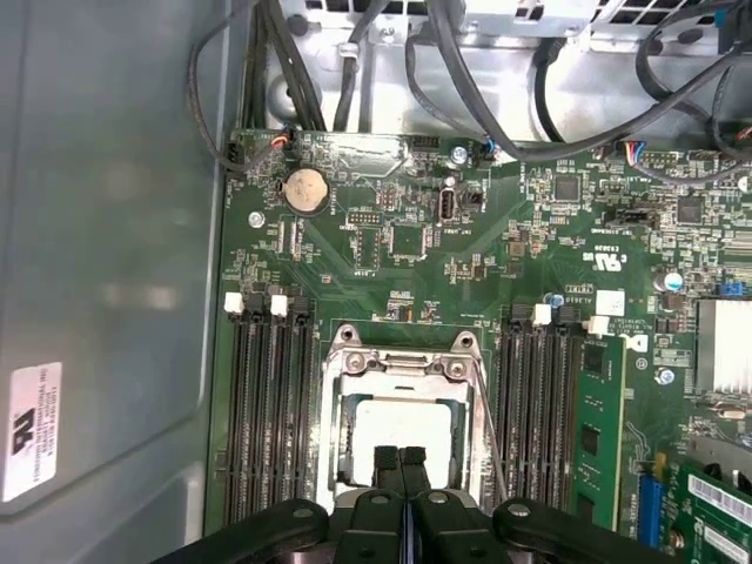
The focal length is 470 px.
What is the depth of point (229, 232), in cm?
22.3
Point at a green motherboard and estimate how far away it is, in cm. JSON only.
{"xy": [576, 264], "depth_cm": 21.8}
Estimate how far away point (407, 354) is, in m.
0.21
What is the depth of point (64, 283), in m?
0.12
